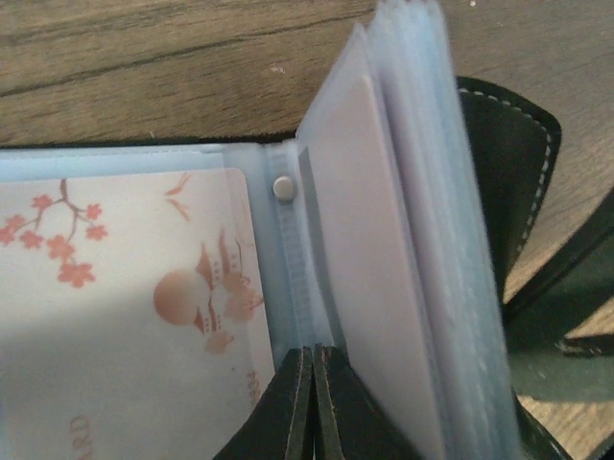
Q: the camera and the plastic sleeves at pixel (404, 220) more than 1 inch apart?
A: yes
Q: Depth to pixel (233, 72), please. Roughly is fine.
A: 4 inches
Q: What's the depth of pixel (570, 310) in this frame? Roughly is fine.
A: 3 inches
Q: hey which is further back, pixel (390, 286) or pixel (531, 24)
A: pixel (531, 24)
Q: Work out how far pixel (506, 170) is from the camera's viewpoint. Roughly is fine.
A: 3 inches
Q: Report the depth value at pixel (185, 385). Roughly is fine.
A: 3 inches
